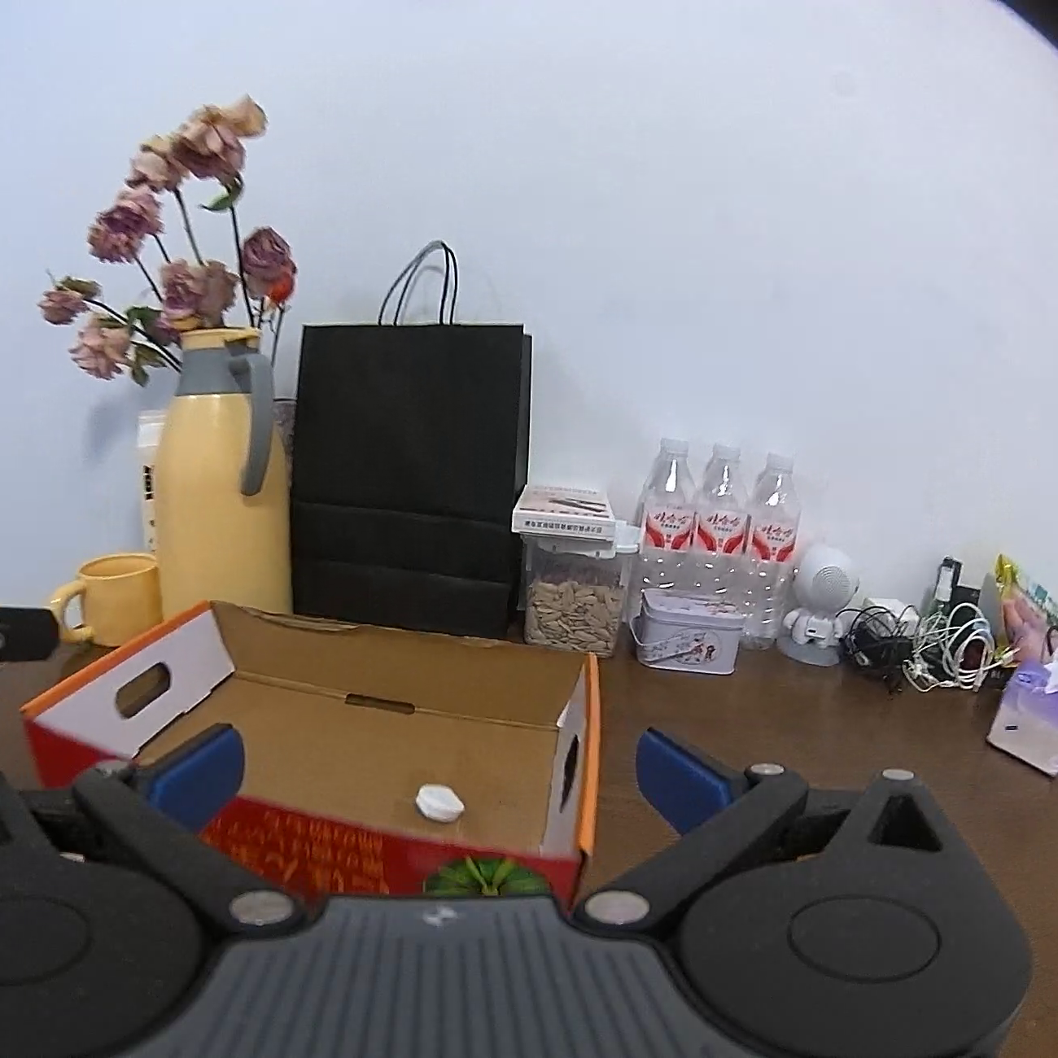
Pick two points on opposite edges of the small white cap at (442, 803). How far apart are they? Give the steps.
Physical size ≈ 3.0 cm
Edge pixels: (416, 795), (463, 811)
Apparent size = sqrt((463 - 416)^2 + (811 - 795)^2) = 50 px
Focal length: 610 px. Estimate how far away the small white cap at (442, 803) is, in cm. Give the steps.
Distance = focal length * physical size / apparent size = 610 * 3.0 / 50 = 36.6 cm
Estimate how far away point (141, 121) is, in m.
0.661
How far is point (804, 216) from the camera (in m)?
0.520
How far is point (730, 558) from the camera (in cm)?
61.2
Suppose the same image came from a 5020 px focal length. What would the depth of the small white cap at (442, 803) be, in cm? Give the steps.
Distance = focal length * physical size / apparent size = 5020 * 3.0 / 50 = 301.2 cm
